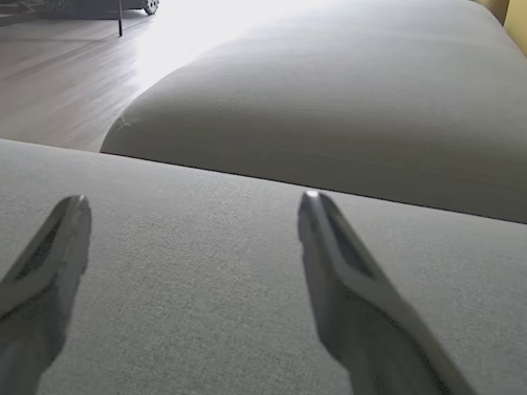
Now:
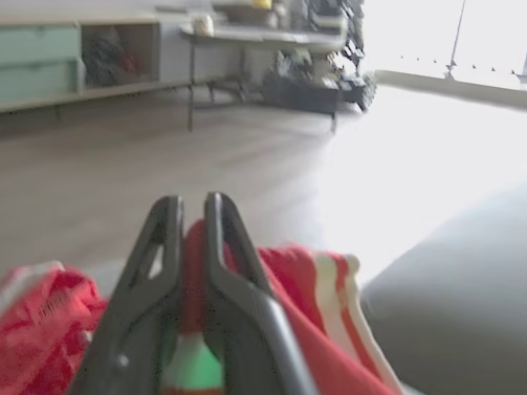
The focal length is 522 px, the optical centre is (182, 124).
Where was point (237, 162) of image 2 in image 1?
[24, 74]
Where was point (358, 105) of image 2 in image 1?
[144, 9]
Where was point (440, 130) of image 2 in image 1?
[216, 18]
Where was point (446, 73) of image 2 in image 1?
out of view
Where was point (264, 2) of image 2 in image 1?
out of view
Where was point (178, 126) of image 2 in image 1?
out of view
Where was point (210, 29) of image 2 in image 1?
out of view
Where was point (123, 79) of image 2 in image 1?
out of view
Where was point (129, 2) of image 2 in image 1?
out of view
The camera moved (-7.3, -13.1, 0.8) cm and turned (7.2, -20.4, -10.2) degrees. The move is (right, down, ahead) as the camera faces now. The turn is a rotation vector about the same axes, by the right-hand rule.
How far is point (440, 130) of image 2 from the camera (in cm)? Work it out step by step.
Match in image 1: (216, 18)
Lens distortion: small
Without the rotation = (216, 18) rotated by (-7.2, 20.4, 10.2) degrees = (427, 104)
Disparity in y = 104 - 130 = -26 px
Pixels from centre = 104 - 124 = -20 px
Depth = (focal length * move down - pixels from centre * move ahead) / disparity = (522 * (-13.1) - (-20) * 0.8) / (-26) = (-6838.2 - (-16)) / (-26) = -6822.2 / (-26) = 262.4 cm
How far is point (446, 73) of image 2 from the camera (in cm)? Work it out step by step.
Match in image 1: out of view, so can't triangulate
Depth by eye ~ 345.1 cm
